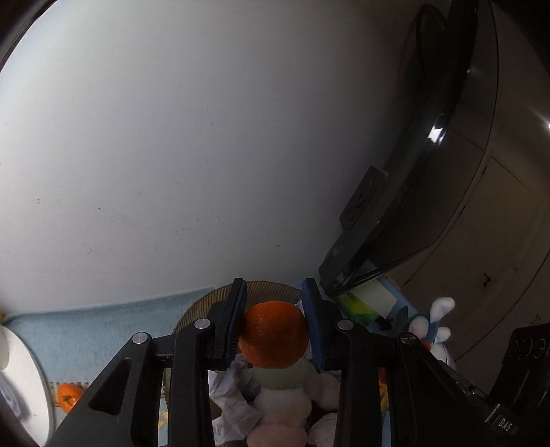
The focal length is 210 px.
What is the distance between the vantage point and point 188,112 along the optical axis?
10.8 centimetres

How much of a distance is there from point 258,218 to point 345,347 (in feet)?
0.51

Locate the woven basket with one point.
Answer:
[206, 297]

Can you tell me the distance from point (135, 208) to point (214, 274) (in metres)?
0.12

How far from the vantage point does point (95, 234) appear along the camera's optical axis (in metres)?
0.12

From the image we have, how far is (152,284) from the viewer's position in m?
0.18

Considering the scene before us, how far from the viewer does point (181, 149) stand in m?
0.12

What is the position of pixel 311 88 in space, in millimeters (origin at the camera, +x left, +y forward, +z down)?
(-28, 139, -112)

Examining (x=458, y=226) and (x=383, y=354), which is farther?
(x=458, y=226)

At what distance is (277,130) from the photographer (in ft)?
0.50

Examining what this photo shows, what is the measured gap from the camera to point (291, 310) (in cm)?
10.0

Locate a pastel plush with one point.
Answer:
(285, 389)

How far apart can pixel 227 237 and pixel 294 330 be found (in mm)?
127

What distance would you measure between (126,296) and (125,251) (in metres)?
0.07

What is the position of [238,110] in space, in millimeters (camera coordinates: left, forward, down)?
(25, 125, -81)

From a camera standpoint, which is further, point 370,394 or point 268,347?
point 268,347

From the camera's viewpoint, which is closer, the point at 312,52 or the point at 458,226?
the point at 312,52

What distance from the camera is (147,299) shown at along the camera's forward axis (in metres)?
0.19

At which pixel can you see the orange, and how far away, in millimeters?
[273,332], 91 millimeters

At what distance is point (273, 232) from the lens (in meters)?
0.23
